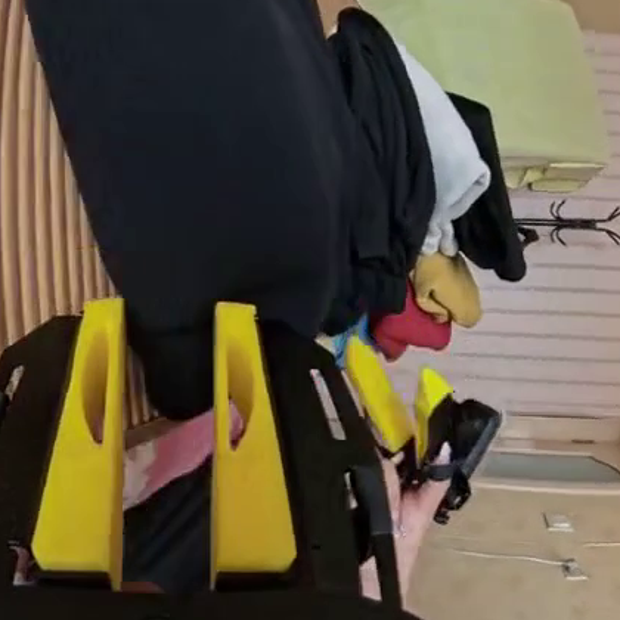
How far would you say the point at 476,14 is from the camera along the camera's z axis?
151.7cm

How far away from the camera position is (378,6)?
1568 millimetres

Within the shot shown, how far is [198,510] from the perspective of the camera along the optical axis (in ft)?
1.393

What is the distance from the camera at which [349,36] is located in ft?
1.623

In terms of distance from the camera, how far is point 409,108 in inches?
19.50

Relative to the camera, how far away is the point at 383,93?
0.490m

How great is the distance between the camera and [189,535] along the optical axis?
41.2cm

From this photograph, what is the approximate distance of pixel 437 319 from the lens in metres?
0.750
